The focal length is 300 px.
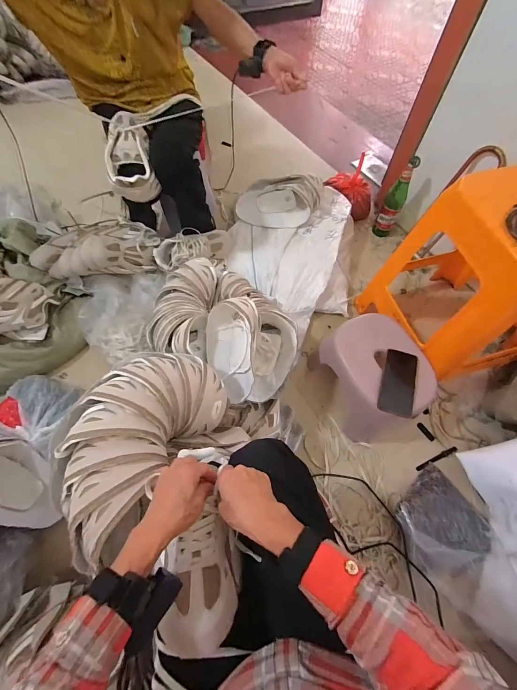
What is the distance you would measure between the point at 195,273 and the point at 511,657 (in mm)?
1154

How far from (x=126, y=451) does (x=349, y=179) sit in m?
1.224

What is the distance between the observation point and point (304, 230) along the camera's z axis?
1.078m

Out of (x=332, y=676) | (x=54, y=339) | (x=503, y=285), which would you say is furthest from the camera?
(x=54, y=339)

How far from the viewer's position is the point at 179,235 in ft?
3.355

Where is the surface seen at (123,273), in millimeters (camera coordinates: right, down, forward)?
(-468, -246, 1039)

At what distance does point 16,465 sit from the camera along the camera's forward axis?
30.17 inches

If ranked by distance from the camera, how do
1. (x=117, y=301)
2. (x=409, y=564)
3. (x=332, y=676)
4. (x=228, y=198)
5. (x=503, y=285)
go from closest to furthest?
(x=332, y=676)
(x=503, y=285)
(x=409, y=564)
(x=117, y=301)
(x=228, y=198)

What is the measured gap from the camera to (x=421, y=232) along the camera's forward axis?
0.714 metres

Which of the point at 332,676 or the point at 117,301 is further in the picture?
the point at 117,301

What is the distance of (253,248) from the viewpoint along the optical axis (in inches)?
42.36

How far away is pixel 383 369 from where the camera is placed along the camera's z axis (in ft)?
2.434

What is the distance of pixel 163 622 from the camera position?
1.145 feet

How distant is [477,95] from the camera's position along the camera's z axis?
833 mm

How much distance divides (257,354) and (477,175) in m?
0.768

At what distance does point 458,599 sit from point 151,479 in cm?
74.4

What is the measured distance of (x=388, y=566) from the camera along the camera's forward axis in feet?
2.379

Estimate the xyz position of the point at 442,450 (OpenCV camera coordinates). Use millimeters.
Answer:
(521, 300, 850)

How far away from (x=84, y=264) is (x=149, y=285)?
0.201m

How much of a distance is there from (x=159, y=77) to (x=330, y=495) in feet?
4.198

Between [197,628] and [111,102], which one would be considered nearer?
[197,628]

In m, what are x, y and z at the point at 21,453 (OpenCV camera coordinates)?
(-0.599, 0.273, 0.756)

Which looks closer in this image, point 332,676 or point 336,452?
point 332,676
